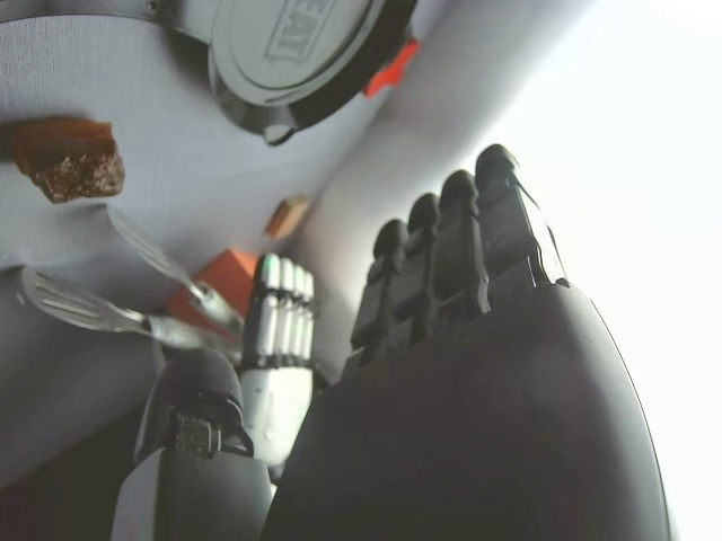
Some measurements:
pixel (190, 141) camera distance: 24.8 centimetres
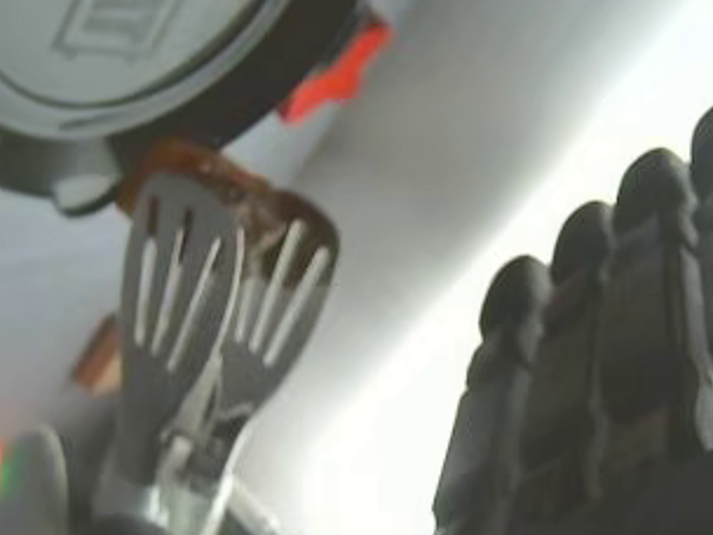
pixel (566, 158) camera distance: 40.1 centimetres
